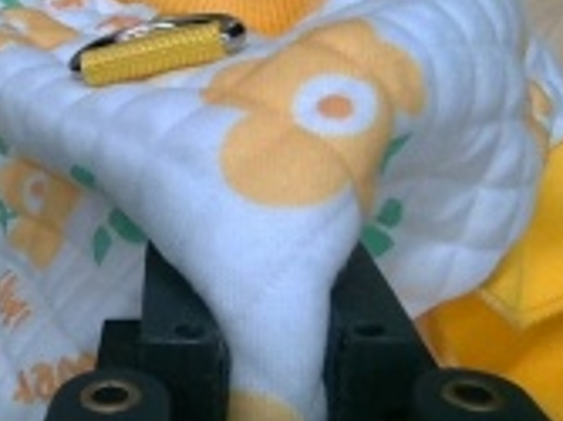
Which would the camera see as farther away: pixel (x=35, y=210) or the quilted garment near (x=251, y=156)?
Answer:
Pixel (x=35, y=210).
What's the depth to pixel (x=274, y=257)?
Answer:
About 8.4 cm.
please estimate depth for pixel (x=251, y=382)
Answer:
About 8.1 cm.
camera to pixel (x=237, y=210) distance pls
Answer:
About 8.5 cm.
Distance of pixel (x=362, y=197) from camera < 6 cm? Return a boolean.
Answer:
False
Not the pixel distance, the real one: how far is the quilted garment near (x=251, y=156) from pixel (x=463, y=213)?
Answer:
About 6.1 cm.
